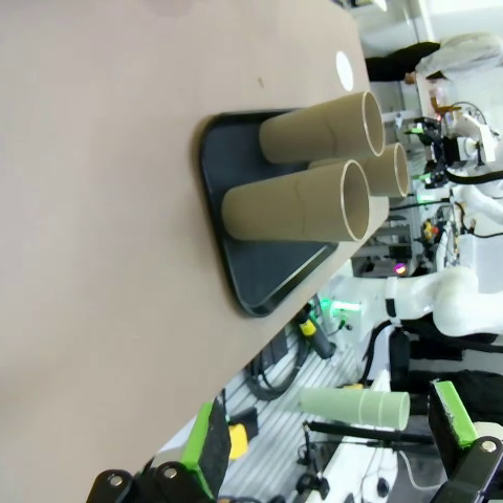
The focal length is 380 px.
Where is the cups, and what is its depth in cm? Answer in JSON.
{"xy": [299, 199], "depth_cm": 38.1}
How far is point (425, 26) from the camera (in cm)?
287.5
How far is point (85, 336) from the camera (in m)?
0.278
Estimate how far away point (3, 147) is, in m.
0.209
